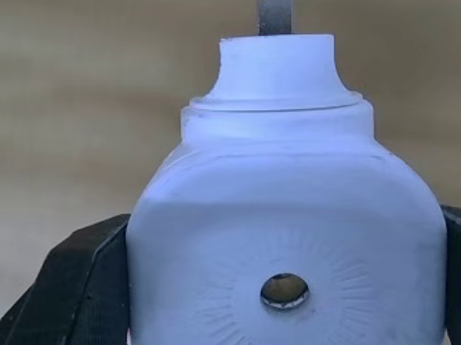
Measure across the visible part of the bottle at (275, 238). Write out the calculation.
True span ~ 5.4 cm
Opposite edges: (127, 241), (444, 236)
Apparent span = sqrt((444 - 127)**2 + (241 - 236)**2) = 317 px
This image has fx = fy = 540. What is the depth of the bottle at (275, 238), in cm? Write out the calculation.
Distance = focal length * true span / apparent span = 540 * 5.4 / 317 = 9.2 cm
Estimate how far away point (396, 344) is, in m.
0.09
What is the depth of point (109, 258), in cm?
8.4
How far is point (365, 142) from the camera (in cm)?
9.1
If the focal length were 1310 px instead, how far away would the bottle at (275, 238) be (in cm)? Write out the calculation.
Distance = focal length * true span / apparent span = 1310 * 5.4 / 317 = 22.3 cm
